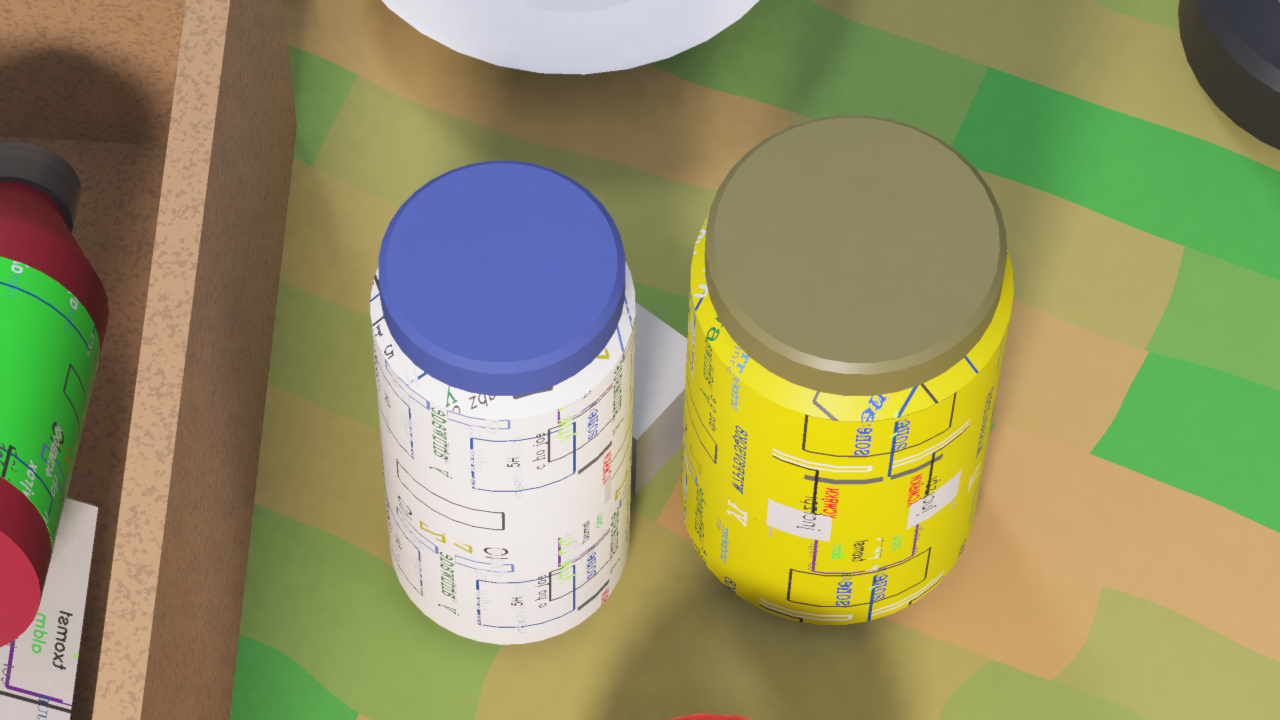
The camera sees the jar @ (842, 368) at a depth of one thousand thirty-three millimetres.
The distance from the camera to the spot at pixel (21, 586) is one thousand thirty-two millimetres.
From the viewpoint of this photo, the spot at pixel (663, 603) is one thousand one hundred fifty-six millimetres away.
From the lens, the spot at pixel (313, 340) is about one thousand one hundred ninety-four millimetres away.
